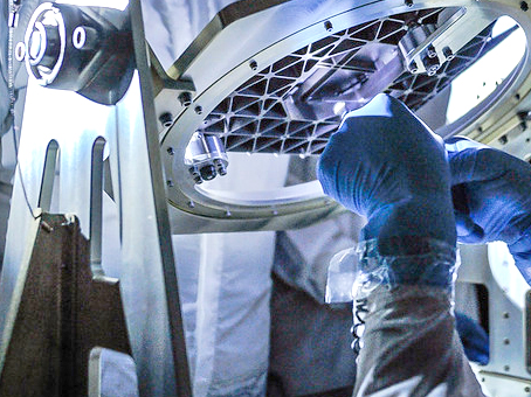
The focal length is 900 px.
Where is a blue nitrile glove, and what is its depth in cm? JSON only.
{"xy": [391, 180], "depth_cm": 92.9}
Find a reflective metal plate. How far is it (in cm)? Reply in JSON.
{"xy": [359, 58], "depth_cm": 107.6}
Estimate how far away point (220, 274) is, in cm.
157.1
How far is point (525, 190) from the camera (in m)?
1.048
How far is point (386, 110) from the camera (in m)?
0.969
